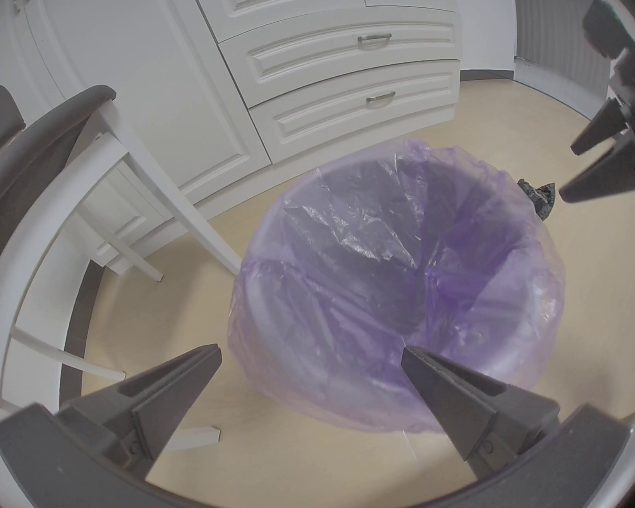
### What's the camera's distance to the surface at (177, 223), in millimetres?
around 600 millimetres

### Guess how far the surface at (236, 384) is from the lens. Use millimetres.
around 321 millimetres

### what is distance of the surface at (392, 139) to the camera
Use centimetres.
around 65.6 centimetres

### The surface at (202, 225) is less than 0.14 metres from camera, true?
no

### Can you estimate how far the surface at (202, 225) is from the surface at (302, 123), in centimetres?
around 42.5 centimetres

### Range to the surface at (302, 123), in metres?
around 0.516 metres

